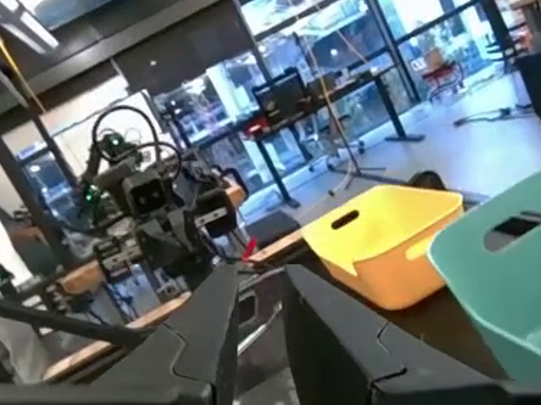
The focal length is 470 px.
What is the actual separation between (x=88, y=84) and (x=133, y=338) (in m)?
3.622

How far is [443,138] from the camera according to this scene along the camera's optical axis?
3.765 m

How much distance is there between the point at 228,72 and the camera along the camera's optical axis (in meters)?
4.095

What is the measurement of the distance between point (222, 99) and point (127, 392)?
4199mm

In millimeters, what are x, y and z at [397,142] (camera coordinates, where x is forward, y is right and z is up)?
(4263, 1106, 525)

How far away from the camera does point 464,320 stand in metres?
0.438

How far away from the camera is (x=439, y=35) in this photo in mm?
4396

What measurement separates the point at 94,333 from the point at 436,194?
55.6cm

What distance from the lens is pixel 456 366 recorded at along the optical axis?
0.064 m

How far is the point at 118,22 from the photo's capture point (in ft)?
12.705

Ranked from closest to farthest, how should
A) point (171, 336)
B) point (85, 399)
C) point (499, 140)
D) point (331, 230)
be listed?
point (85, 399) < point (171, 336) < point (331, 230) < point (499, 140)

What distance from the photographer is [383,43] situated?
14.249 feet

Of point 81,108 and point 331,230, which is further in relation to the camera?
point 81,108

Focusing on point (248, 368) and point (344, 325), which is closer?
point (344, 325)

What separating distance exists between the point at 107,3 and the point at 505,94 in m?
3.370

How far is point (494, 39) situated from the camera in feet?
14.582

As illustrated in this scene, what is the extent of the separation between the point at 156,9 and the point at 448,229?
13.358 feet

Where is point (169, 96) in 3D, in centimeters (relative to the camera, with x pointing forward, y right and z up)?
(400.8, -88.5, 91.6)

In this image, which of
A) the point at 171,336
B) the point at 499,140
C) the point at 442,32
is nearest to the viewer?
the point at 171,336

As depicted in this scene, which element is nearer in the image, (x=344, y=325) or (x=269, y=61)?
(x=344, y=325)

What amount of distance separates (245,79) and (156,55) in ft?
2.616

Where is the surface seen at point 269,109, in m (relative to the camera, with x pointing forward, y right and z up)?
(4.119, -0.018, 0.807)

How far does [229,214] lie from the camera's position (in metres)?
0.622
